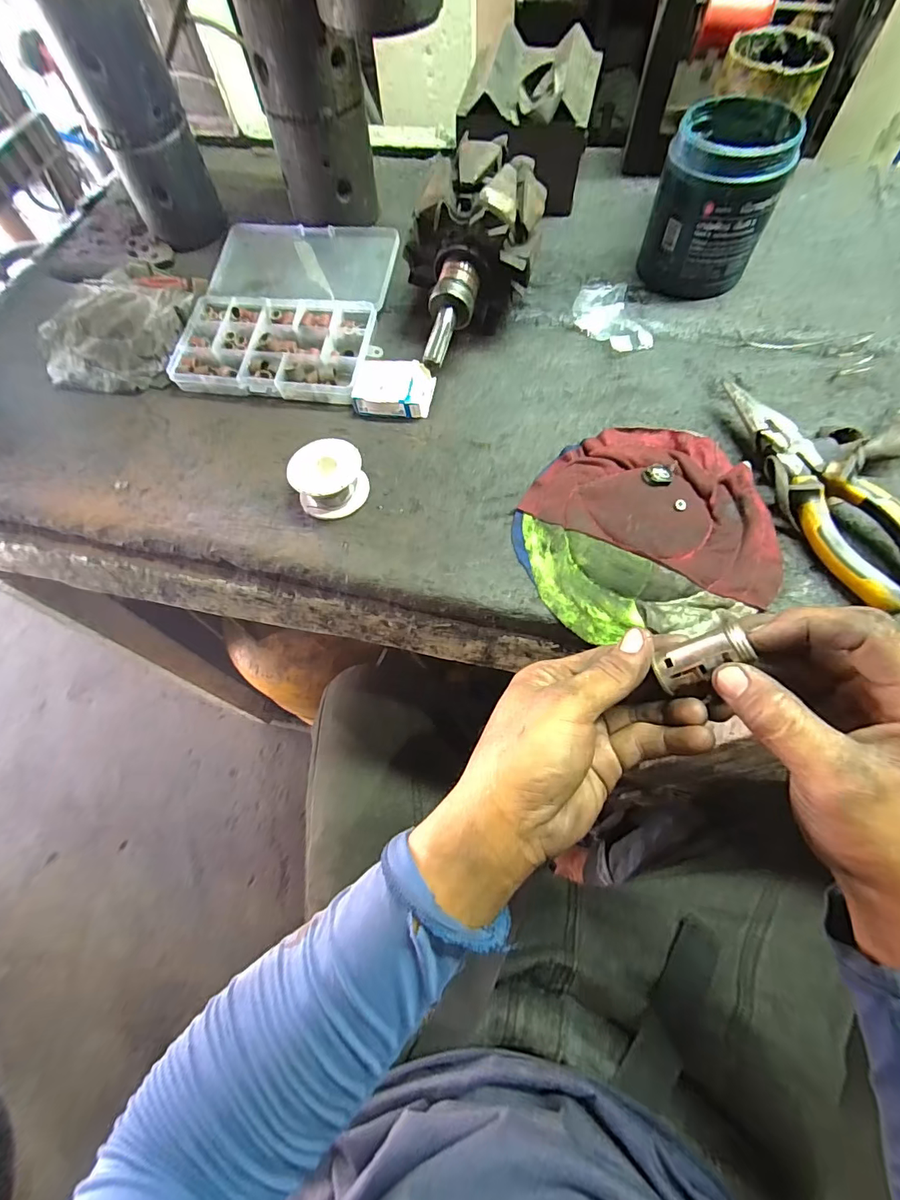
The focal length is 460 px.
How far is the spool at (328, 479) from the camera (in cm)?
35.0
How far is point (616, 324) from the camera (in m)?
0.38
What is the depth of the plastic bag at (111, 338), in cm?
43.5
